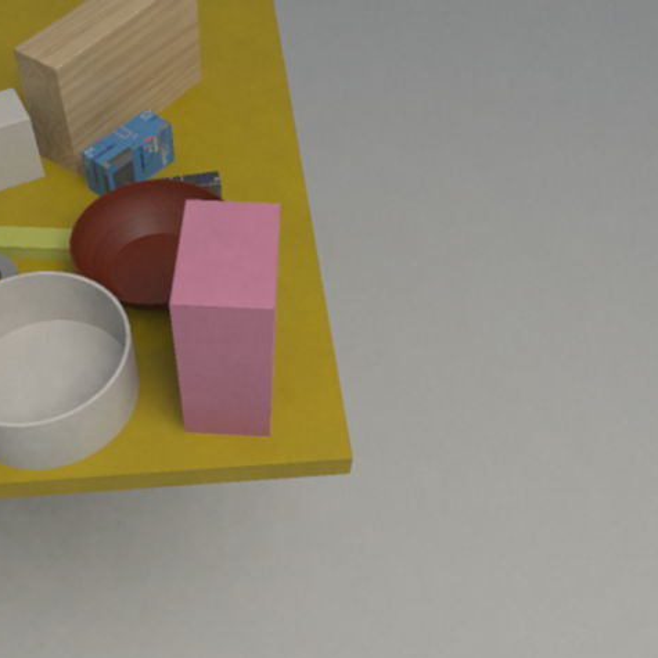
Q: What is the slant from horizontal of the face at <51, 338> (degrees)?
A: 0
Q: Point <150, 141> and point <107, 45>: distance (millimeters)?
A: 100
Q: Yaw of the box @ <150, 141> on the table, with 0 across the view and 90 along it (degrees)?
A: 52
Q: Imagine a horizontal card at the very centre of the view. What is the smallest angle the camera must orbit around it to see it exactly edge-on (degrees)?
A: 52
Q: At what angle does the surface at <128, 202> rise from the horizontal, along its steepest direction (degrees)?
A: 59
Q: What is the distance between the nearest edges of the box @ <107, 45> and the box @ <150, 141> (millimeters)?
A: 23
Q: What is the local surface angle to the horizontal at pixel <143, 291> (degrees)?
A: 0
